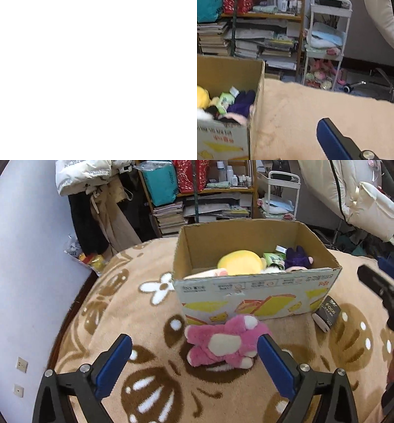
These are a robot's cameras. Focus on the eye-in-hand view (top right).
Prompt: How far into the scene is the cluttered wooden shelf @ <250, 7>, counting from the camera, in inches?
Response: 35.2 in.

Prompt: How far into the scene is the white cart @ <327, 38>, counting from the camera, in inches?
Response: 33.4 in.

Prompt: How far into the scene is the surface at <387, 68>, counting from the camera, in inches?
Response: 51.1 in.

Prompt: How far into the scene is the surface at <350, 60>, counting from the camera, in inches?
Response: 51.5 in.

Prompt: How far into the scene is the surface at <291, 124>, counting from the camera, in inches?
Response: 12.5 in.

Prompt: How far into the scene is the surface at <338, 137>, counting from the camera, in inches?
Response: 3.7 in.

